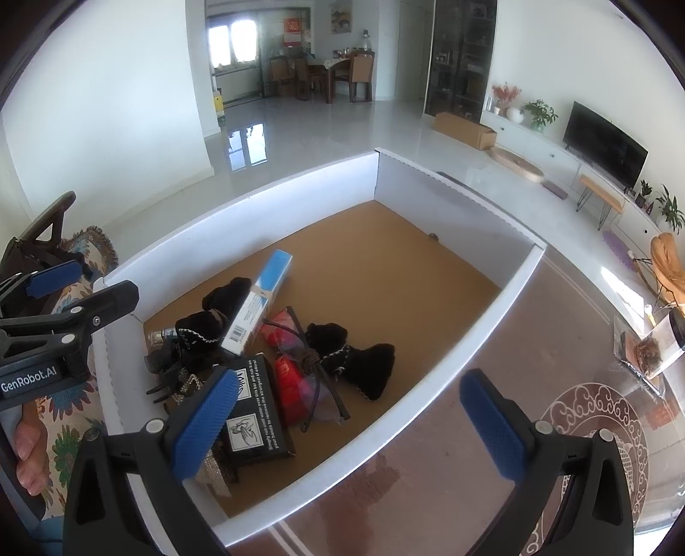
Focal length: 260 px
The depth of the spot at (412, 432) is 234 mm.
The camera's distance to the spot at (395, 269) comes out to 365 mm.
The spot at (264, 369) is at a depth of 234 mm.
